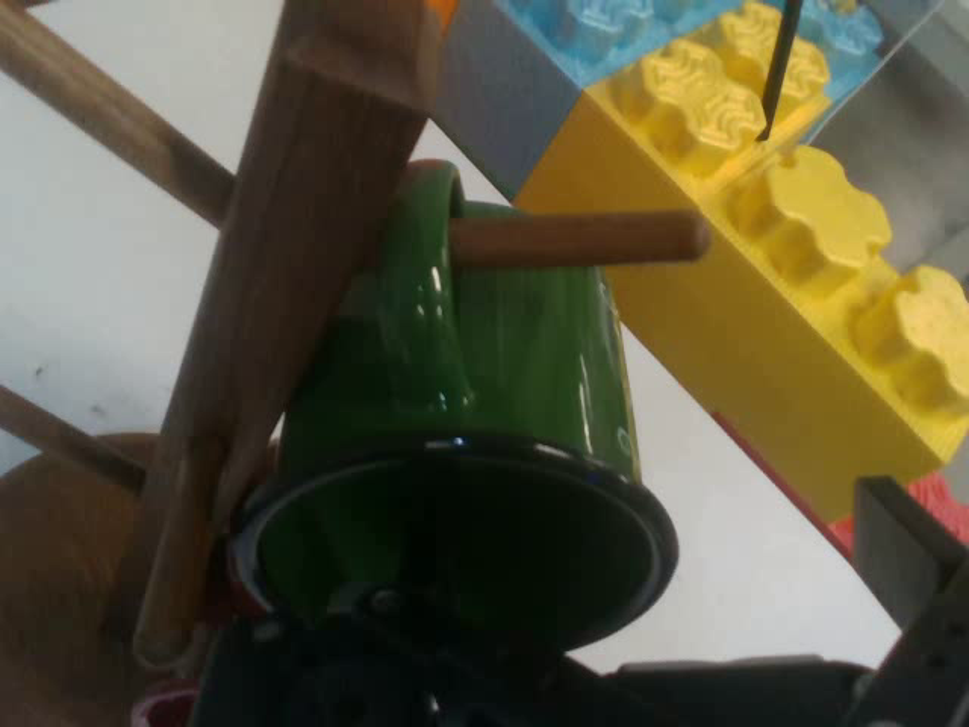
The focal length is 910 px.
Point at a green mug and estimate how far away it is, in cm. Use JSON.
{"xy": [459, 462], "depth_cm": 17.7}
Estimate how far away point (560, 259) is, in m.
0.167
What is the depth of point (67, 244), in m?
0.446
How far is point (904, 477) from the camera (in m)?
0.878
